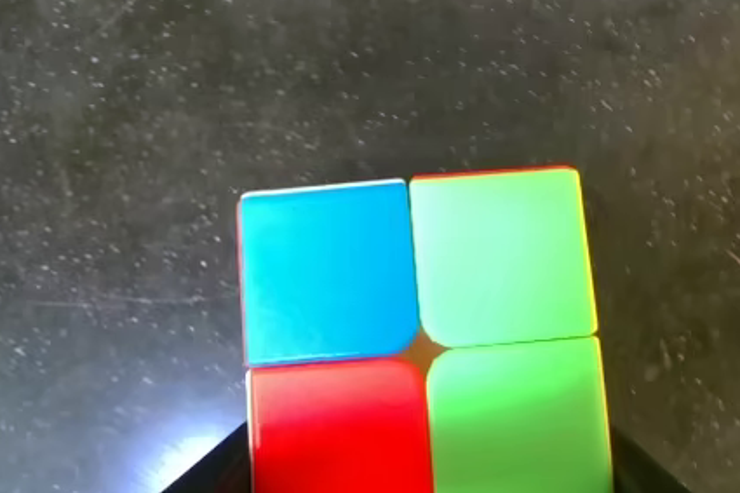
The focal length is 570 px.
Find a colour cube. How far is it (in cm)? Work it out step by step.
Pixel: (427, 405)
Edges: (248, 375), (597, 342)
Size in the image = √((597 − 248)² + (375 − 342)²) = 351 px
Physical size ≈ 4.9 cm
Depth = focal length × physical size ÷ size in the image = 570 × 4.9 ÷ 351 = 8.0 cm
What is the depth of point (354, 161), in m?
0.133
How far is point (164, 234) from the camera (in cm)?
13.1
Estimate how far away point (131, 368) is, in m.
0.128
